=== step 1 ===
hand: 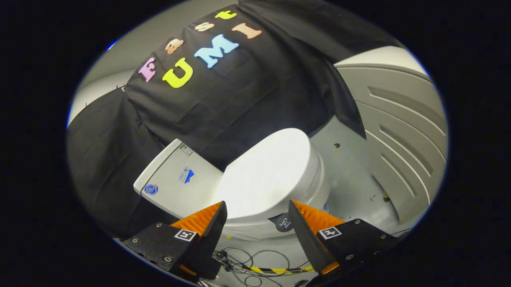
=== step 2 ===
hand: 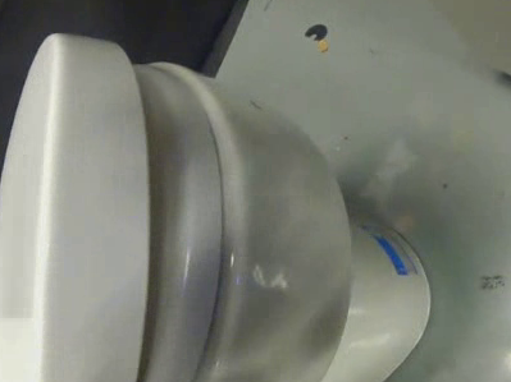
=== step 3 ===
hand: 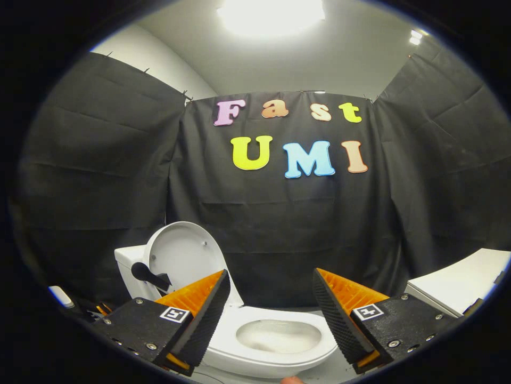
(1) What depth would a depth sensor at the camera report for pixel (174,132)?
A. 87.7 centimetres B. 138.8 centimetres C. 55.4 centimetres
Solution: B.
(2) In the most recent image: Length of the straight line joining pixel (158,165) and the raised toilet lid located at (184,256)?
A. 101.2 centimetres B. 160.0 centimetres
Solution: A.
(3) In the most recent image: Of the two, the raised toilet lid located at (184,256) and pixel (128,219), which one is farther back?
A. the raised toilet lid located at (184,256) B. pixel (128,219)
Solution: B.
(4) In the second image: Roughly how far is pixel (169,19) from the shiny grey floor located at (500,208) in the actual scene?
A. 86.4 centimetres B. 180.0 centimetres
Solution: A.
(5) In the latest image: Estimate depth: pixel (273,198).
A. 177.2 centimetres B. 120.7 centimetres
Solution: B.
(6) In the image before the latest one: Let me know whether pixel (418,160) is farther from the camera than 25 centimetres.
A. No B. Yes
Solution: B.
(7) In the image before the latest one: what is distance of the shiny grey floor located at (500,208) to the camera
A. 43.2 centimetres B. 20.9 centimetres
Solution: A.
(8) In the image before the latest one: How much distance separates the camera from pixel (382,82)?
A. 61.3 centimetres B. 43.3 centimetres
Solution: A.
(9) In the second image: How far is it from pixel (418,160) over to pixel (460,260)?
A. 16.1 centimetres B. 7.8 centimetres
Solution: A.
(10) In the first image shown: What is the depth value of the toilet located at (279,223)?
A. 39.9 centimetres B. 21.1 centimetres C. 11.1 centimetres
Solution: B.
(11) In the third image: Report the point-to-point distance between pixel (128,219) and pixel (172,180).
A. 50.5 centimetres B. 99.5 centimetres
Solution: A.
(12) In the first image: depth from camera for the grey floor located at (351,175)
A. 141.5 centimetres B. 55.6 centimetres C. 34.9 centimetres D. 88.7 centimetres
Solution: B.
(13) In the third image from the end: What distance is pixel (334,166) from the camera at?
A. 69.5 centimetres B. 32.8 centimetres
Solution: A.
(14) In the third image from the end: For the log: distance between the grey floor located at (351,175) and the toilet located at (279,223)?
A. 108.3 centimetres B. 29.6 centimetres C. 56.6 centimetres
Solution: C.
